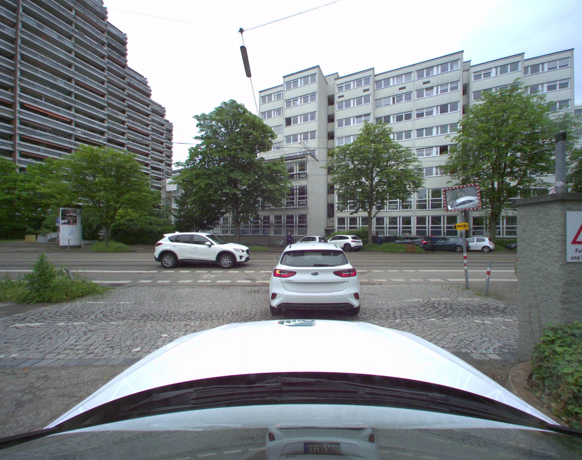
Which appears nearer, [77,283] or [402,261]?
[77,283]

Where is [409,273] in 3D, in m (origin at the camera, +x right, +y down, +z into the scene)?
(4.97, 1.78, 9.51)

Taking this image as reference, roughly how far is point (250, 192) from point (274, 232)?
1035cm

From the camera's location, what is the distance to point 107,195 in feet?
69.5

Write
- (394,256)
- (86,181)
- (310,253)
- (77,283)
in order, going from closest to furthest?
(310,253)
(77,283)
(394,256)
(86,181)

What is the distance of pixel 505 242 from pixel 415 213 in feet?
34.5

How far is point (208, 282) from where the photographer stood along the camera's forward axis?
8124 millimetres

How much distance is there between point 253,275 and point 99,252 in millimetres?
18294

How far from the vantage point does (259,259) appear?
1434 cm

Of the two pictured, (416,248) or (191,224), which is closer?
(416,248)

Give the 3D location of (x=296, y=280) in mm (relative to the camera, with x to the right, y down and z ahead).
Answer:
(97, 906, 4176)

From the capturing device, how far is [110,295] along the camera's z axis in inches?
249

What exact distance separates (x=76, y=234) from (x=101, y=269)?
56.8 ft

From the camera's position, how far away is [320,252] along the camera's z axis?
4.50 meters

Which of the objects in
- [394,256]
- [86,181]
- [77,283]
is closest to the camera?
[77,283]

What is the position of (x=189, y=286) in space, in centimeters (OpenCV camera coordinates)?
(-330, 182, 746)

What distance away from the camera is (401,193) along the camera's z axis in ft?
67.0

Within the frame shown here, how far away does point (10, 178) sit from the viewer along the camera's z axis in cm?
3295

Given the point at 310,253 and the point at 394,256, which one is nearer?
the point at 310,253

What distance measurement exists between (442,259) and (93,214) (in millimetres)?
34453

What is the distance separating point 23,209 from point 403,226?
6277 centimetres

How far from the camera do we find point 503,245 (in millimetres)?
27781

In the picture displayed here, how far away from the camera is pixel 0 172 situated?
3257cm
